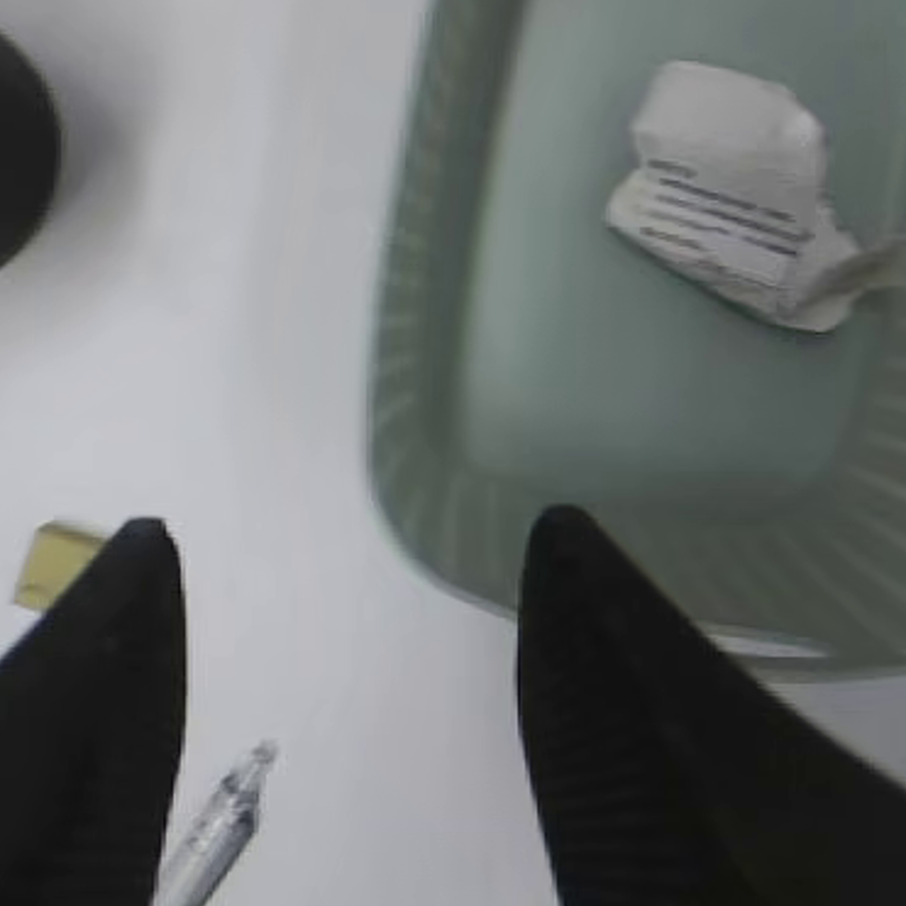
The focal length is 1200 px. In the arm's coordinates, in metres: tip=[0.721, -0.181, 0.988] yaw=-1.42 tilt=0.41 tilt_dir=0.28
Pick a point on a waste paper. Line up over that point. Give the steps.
Waste paper: pixel (733, 194)
Going straight down, the gripper lands at: (385, 464)
Gap right in the image ≈ 0.087 m
Gap up in the image ≈ 0.063 m
Image right, in the arm's axes = (cos(yaw), sin(yaw)) = (cos(-1.42), sin(-1.42)) = (0.150, -0.989)
Image up, in the arm's axes = (-sin(yaw), cos(yaw)) = (0.989, 0.150)
Move = gap right · image right + gap up · image up = 0.087 · (0.150, -0.989) + 0.063 · (0.989, 0.150) = (0.075, -0.077) m
Goal = tip + move = (0.721, -0.181) + (0.075, -0.077) = (0.796, -0.258) m
Length of the move = √(0.075² + (-0.077)²) = 0.107 m
Lined up already (within 0.02 m)? 0.107 ≥ 0.02, so no
